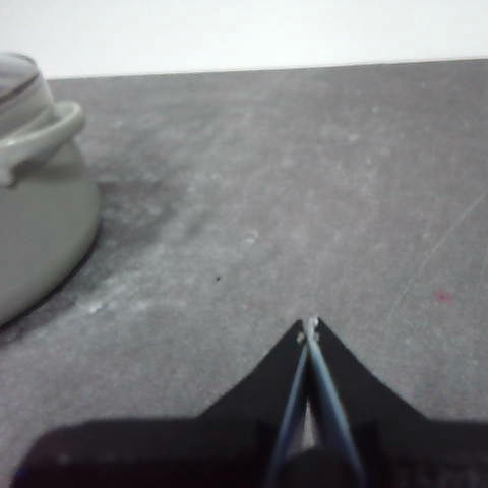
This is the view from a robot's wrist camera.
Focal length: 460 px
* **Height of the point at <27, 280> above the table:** 0.036 m
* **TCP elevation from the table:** 0.114 m
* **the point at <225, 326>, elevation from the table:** 0.000 m
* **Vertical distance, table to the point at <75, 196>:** 0.060 m
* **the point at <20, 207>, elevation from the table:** 0.082 m
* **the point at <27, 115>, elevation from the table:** 0.124 m
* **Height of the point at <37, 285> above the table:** 0.028 m
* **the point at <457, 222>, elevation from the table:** 0.000 m
